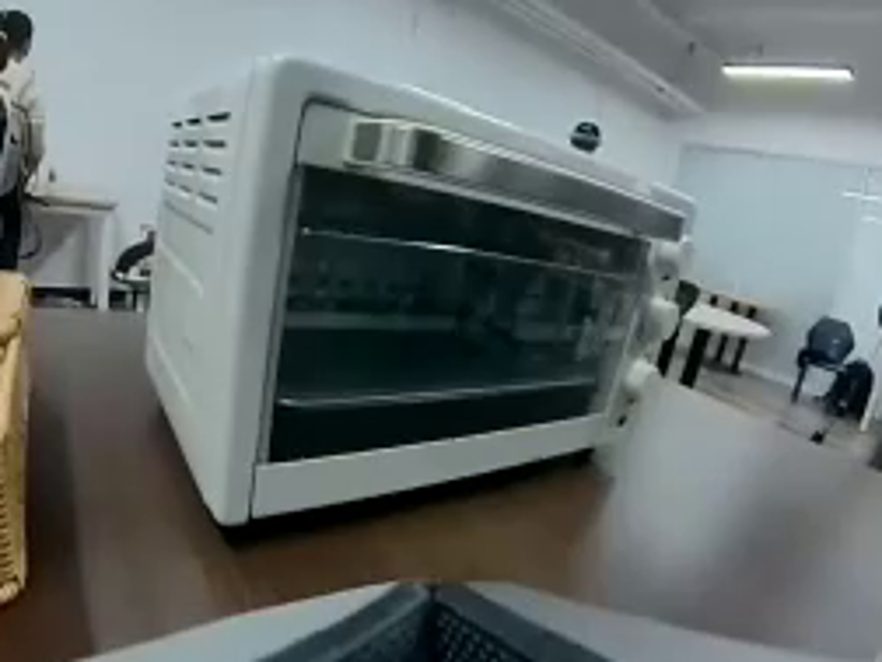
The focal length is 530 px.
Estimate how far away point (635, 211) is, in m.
0.344
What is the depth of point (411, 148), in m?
0.230
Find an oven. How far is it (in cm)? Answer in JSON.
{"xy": [428, 299], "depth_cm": 33.2}
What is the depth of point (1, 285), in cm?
36.6
